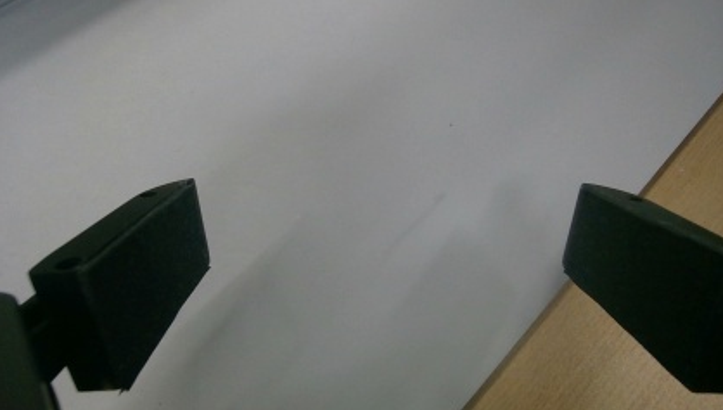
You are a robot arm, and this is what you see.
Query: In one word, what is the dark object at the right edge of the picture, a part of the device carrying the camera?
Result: Finger
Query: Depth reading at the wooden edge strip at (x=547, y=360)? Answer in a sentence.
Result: I'd say 11.6 cm.
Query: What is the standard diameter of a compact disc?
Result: A standard compact disc is 12 centimetres in diameter.
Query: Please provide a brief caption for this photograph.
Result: Open gripper above an empty white surface
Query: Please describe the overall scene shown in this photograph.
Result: Two dark gripper fingers, held wide apart, extend into view from the left and right sides. Between them lies a mostly bare, pale surface with soft shadows and a few faint marks. A light brown, wood-like surface is visible in the lower right, separated from the pale area by a diagonal edge.
